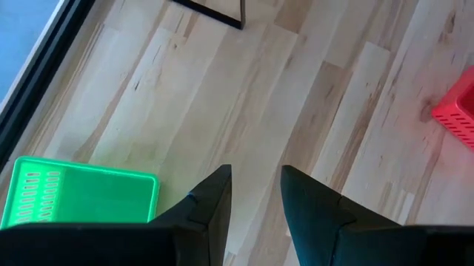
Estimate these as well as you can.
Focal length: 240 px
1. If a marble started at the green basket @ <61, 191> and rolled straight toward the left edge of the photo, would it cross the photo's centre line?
no
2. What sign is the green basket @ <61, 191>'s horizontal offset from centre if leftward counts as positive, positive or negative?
positive
